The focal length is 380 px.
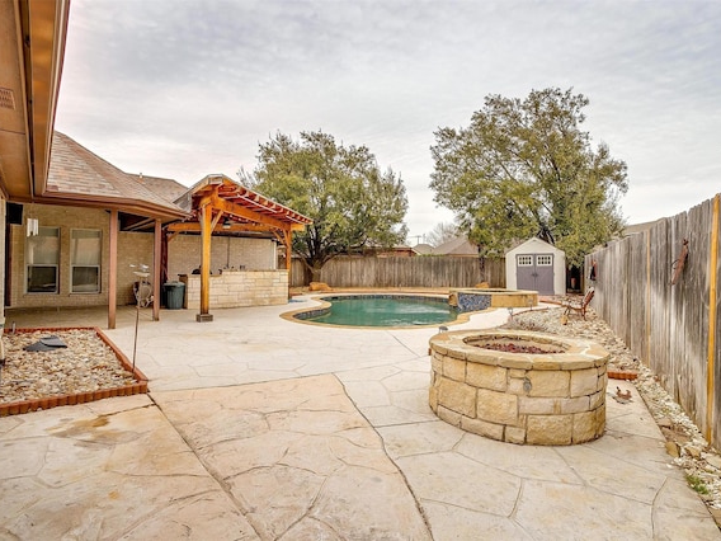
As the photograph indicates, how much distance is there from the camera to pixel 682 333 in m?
3.27

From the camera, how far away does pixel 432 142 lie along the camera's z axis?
65.6ft

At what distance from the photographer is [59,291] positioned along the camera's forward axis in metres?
9.71

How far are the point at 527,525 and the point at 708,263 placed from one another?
2.34 m

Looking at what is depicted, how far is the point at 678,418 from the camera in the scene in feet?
10.1

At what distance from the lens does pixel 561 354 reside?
9.31 ft

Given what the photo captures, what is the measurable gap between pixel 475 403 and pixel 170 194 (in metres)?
12.7

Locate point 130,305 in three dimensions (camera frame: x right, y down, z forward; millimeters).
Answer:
(-6333, 955, 10779)

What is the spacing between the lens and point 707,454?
8.04 ft

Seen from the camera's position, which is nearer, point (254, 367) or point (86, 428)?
point (86, 428)

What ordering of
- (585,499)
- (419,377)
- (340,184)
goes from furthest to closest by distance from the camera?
(340,184) → (419,377) → (585,499)

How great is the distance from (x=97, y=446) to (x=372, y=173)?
18257 millimetres

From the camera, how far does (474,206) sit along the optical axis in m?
18.9

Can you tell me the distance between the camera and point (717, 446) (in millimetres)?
2431

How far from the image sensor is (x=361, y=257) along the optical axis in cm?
2104

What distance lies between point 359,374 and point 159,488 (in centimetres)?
253

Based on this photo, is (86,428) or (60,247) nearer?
(86,428)

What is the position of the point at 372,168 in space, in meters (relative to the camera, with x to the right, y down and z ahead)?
(0.64, -5.31, 19.92)

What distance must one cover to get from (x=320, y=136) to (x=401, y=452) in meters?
19.0

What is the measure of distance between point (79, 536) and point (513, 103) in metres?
20.5

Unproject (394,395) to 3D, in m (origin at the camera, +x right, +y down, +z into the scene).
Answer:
(0.32, 1.18, 3.65)

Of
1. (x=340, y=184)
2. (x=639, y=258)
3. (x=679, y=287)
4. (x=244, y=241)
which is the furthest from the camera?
(x=340, y=184)
